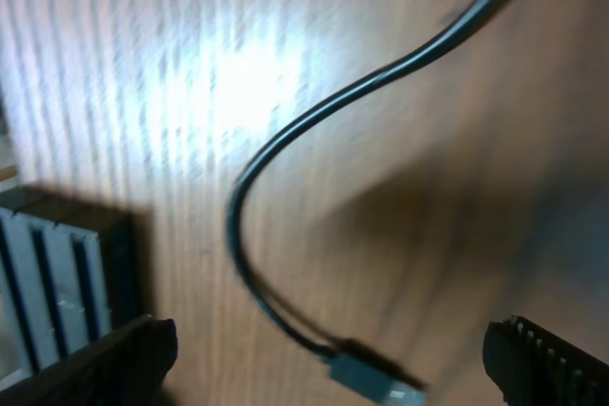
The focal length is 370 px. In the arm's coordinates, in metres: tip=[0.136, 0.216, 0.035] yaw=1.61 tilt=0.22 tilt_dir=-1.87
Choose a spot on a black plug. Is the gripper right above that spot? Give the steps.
Black plug: at (361, 368)
Where the gripper would land: (356, 249)
Error right in the picture ≈ 0.004 m
Error up in the picture ≈ -0.052 m
Picture right, in the arm's axes = (cos(yaw), sin(yaw)) = (cos(1.61), sin(1.61)) = (-0.039, 0.999)
Picture up, in the arm's axes = (-sin(yaw), cos(yaw)) = (-0.999, -0.039)
Move = error right × picture right + error up × picture up = 0.004 × (-0.039, 0.999) + (-0.052) × (-0.999, -0.039) = (0.052, 0.006) m
Target = tip + move = (0.136, 0.216) + (0.052, 0.006) = (0.188, 0.222) m
Length of the move = √(0.052² + 0.006²) = 0.052 m
Lined up (within 0.02 m)? 0.052 ≥ 0.02, so no
